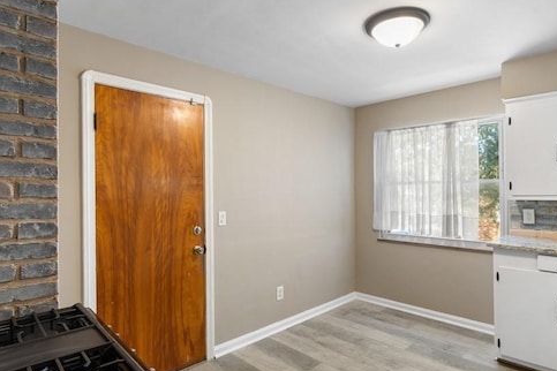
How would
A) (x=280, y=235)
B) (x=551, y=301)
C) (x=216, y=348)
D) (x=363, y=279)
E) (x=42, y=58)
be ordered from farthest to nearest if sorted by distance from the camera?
(x=363, y=279) → (x=280, y=235) → (x=216, y=348) → (x=551, y=301) → (x=42, y=58)

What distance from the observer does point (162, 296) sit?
2576 mm

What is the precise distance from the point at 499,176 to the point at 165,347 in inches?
130

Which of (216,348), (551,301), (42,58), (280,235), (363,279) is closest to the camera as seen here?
(42,58)

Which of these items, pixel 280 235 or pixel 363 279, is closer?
pixel 280 235

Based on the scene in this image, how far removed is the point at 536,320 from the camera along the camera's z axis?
7.74ft

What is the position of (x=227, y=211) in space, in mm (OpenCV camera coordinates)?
(-437, 230, 3012)

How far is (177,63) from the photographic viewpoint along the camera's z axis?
274cm

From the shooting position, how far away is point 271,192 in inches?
133

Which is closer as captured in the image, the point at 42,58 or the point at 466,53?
the point at 42,58

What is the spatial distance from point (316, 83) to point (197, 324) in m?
2.46

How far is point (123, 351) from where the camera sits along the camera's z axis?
107 centimetres

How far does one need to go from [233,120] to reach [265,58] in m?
0.61

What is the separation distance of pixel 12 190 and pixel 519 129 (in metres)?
3.32

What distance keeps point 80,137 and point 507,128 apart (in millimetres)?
3220

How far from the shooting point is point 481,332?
3.17 m

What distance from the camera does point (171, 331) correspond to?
2618 millimetres

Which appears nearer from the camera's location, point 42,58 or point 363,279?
point 42,58

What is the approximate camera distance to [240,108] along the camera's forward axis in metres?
3.14

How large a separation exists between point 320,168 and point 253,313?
5.69 feet

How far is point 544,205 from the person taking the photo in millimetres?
2822

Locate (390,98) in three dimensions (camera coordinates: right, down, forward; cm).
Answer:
(130, -101, 395)

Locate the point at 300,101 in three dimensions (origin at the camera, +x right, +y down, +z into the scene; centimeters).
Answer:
(24, -90, 373)
